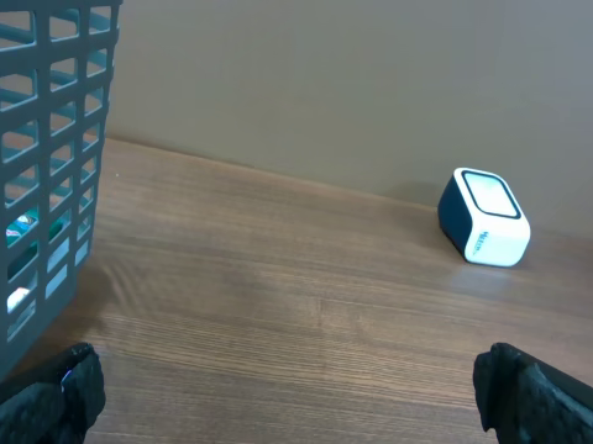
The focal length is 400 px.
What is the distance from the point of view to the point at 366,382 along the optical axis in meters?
0.319

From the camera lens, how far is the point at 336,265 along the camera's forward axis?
449 millimetres

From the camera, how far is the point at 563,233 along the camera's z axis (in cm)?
69.9

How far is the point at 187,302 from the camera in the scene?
1.143 feet

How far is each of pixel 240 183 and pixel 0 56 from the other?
417mm

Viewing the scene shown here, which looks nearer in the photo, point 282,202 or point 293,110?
point 282,202

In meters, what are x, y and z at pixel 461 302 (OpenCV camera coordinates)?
(0.183, 0.090, 0.443)

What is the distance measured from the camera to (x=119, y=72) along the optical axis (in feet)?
1.825

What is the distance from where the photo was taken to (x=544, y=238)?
0.655m

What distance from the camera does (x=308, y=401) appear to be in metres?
0.292

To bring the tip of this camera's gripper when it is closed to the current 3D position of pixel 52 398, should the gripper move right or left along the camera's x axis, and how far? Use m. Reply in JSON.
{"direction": "left", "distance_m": 0.046}

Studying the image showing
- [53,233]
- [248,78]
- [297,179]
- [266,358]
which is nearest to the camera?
[53,233]

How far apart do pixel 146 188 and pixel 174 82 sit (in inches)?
6.67

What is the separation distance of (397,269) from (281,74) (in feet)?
1.019

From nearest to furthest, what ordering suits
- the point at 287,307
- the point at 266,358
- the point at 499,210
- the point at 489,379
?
the point at 489,379, the point at 266,358, the point at 287,307, the point at 499,210

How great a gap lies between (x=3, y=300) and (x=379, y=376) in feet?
0.878

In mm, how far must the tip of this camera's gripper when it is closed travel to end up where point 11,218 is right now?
179

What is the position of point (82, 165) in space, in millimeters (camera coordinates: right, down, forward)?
(-144, -38, 267)

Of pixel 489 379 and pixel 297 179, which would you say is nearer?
pixel 489 379

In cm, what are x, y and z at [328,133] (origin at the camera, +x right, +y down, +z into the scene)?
(4.7, -13.3, 60.5)

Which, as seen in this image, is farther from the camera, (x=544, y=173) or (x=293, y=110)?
(x=544, y=173)

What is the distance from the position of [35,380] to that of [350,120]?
567 millimetres

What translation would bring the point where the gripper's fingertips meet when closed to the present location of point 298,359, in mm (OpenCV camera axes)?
(3, 78, 229)

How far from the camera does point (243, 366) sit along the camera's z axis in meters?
0.305

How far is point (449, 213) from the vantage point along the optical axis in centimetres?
56.9

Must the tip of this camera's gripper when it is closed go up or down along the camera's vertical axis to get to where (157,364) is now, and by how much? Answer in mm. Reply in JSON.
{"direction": "down", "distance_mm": 70}

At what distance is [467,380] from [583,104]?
1.575ft
